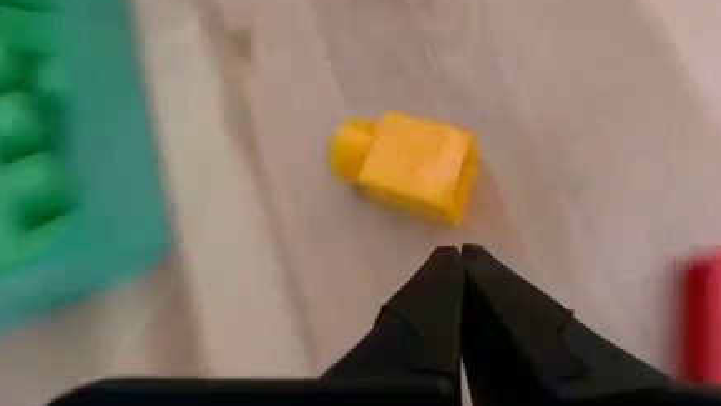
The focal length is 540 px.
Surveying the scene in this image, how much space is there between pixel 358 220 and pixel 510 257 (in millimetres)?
67

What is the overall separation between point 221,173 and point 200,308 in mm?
62

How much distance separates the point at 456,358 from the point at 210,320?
0.199m

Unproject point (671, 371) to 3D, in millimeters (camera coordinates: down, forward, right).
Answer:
(61, 188, 113)

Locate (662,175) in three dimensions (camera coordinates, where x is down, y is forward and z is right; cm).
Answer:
(-1.1, 20.5, 12.2)

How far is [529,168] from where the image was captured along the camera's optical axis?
0.726 ft

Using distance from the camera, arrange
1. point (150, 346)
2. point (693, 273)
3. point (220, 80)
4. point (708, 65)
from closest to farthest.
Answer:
1. point (693, 273)
2. point (708, 65)
3. point (150, 346)
4. point (220, 80)

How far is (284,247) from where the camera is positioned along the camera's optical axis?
0.797 ft

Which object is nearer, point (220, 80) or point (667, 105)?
point (667, 105)

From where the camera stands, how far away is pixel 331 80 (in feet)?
0.849

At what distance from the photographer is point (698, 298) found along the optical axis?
179 millimetres

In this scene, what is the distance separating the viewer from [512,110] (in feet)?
0.753

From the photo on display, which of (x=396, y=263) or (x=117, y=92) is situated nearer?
(x=396, y=263)

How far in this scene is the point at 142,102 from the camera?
0.274 m

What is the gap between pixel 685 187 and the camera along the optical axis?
7.93 inches

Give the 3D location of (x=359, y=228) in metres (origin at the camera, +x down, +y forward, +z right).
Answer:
(0.011, 0.235, 0.000)

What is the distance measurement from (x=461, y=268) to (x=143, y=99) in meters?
0.234

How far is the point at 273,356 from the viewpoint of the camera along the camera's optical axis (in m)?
0.232

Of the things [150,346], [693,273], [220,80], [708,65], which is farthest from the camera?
[220,80]

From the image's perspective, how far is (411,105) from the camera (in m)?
0.244

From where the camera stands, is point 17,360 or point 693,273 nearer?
point 693,273

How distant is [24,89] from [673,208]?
29.1cm

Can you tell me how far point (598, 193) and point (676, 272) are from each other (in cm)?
4.1
